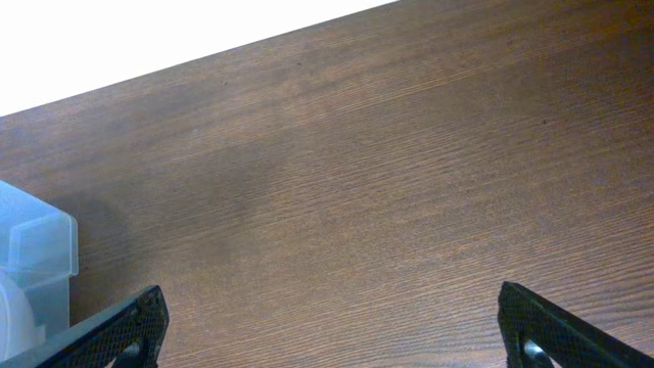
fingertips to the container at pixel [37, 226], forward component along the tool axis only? 235 millimetres.
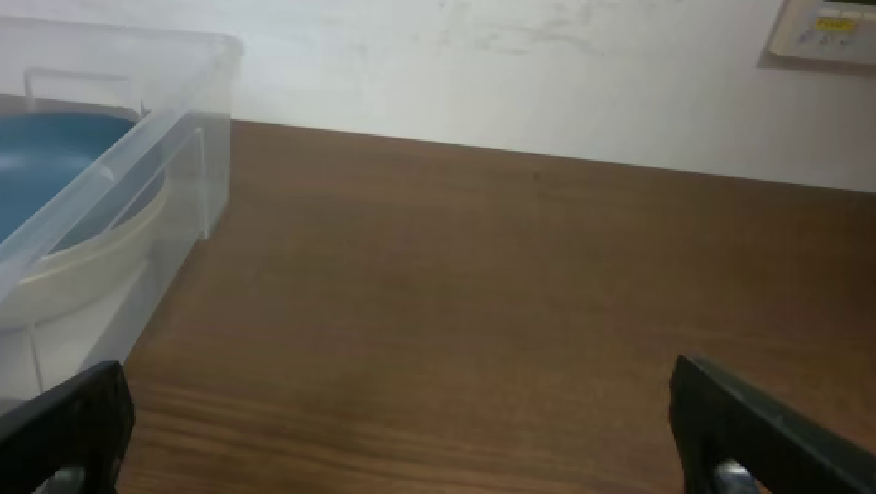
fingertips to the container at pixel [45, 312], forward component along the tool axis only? 130 millimetres.
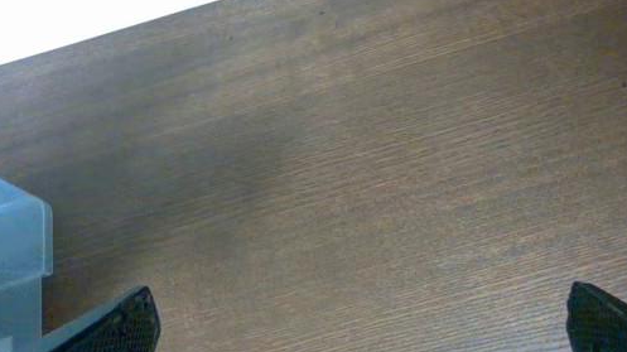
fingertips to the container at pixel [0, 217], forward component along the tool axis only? 233 millimetres.
